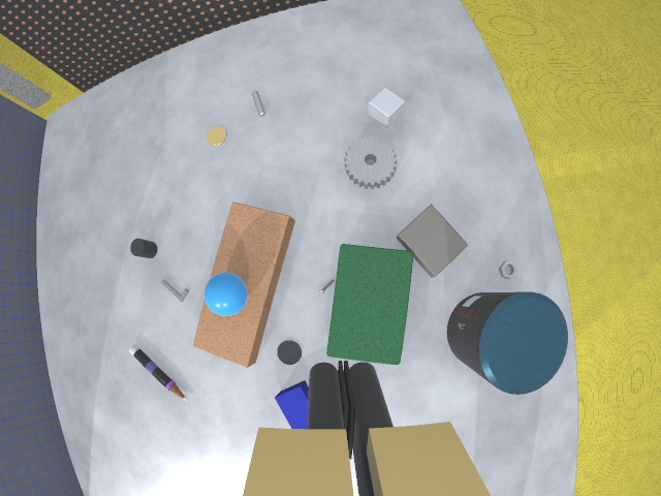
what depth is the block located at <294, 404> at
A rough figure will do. The block located at <294, 404> has a depth from the camera of 30 cm.
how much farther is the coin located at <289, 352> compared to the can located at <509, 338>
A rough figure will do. Depth-wise, the coin located at <289, 352> exceeds the can located at <509, 338> by 12 cm.
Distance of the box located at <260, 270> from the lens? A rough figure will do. Judging by eye, the box located at <260, 270> is 31 cm from the camera.
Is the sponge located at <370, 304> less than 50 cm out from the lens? yes
